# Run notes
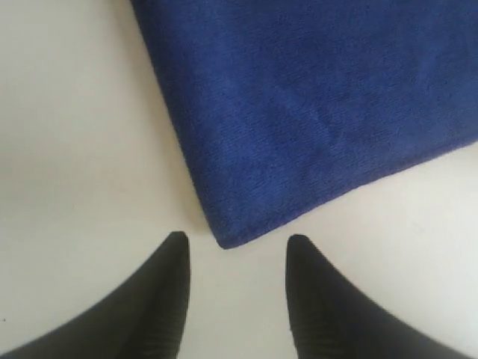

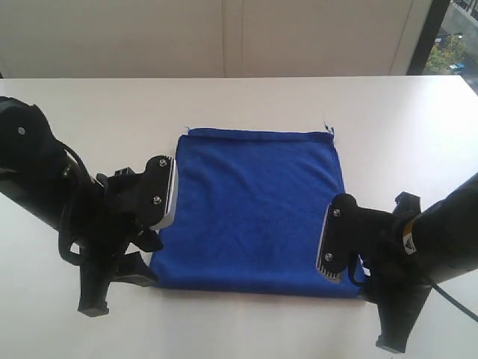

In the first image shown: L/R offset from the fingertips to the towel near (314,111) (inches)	right: 1.4
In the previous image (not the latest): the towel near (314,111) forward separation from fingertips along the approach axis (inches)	2.4
